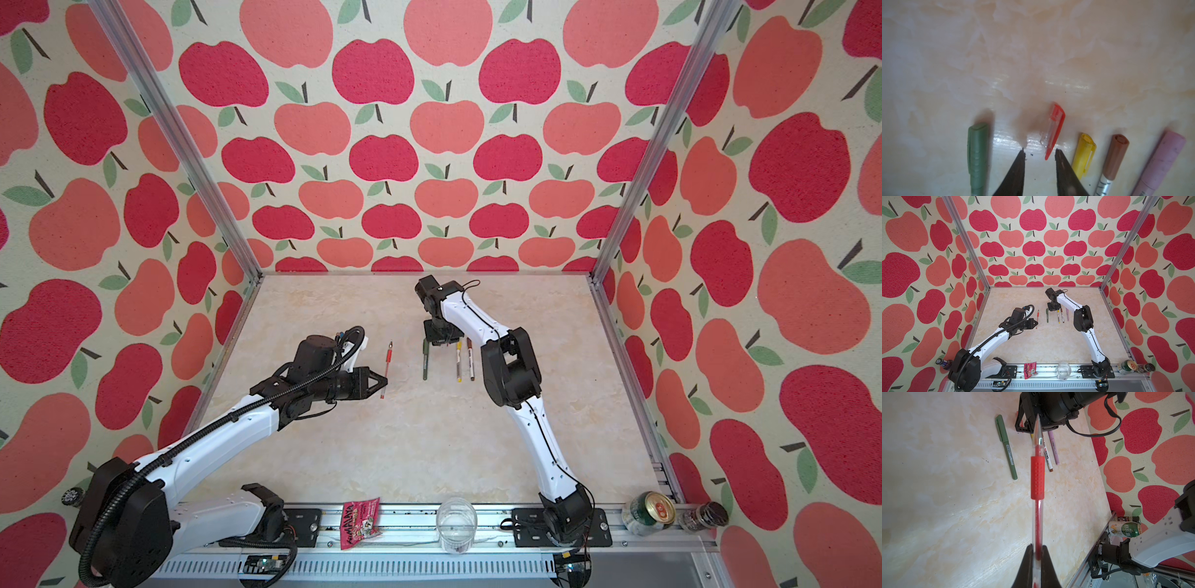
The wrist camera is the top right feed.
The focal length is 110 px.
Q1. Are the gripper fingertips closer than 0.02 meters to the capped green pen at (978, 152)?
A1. No

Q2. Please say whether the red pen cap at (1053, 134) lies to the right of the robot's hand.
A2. Yes

